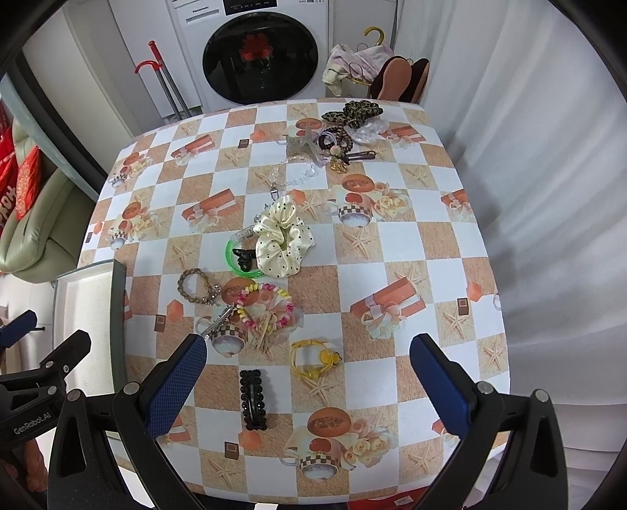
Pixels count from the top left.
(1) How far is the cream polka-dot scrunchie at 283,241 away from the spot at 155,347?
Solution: About 0.241 m apart.
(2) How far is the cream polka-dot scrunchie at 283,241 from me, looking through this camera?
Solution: 0.303 m from the camera.
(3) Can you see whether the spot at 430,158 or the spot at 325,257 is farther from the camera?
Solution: The spot at 430,158 lies farther out.
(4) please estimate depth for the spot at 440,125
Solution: Looks like 0.601 m.
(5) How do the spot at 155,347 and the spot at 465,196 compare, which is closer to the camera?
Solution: The spot at 155,347 is in front.
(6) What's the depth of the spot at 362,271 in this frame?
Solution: 0.317 m from the camera.
